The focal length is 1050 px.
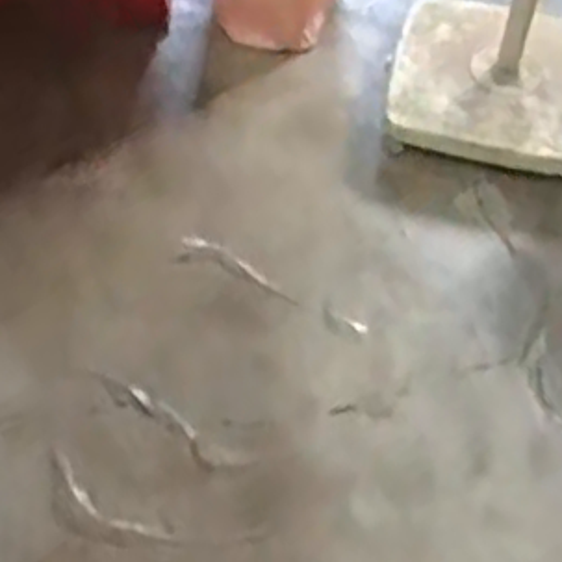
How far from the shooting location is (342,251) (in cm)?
149.5

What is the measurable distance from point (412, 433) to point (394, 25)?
33.34 inches

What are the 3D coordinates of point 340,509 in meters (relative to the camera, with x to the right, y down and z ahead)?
(0.070, 0.264, 1.262)

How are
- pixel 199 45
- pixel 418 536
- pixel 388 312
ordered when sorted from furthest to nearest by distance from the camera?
1. pixel 199 45
2. pixel 388 312
3. pixel 418 536

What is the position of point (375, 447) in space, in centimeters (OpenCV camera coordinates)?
(11.6, 20.2, 131.2)

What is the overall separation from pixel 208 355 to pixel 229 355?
2.6 cm

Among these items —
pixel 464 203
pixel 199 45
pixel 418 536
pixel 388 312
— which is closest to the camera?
pixel 418 536

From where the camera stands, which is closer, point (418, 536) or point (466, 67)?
point (418, 536)

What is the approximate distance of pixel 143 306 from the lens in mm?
1452

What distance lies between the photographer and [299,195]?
1541 millimetres

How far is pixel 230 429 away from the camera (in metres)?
1.323

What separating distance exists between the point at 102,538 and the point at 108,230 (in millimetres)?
487

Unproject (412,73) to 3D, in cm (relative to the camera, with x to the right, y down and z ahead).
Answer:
(21.5, -33.9, 169.0)

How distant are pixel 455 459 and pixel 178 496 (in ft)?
1.094

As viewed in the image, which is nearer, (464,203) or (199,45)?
(464,203)

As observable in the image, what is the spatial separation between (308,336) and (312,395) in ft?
0.282

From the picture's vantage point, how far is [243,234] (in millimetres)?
1497

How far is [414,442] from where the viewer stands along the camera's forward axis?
1.316 m

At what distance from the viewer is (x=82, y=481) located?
127.5cm

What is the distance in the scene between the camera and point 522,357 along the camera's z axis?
4.521ft

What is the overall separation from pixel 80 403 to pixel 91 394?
0.060 feet

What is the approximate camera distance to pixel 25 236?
1.575 m
